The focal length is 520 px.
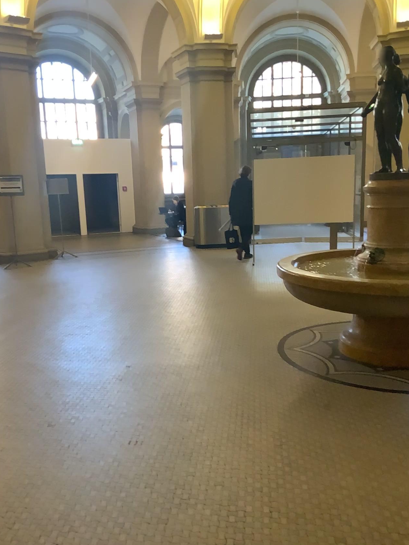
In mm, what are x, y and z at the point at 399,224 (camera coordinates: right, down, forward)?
(1602, -392, 4250)

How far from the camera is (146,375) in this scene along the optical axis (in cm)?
415

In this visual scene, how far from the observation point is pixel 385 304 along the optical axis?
369cm

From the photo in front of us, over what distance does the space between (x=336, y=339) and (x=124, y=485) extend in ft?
9.31

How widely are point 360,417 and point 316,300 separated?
1014mm

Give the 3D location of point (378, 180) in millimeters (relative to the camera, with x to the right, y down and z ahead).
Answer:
(1438, -760, 4295)

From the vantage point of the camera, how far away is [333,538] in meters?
2.21

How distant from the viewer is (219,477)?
2.69m

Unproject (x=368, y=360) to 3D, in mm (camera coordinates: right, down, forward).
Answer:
(1327, 718, 4200)

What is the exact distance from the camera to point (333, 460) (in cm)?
283

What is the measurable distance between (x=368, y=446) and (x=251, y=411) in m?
0.79

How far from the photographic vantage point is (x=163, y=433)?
3.19 m

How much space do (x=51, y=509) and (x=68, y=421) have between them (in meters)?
0.94

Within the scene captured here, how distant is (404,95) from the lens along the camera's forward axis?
4.40 m

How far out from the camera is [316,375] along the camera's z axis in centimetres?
403

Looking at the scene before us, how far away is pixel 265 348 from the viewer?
470cm

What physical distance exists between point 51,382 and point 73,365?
1.23 feet
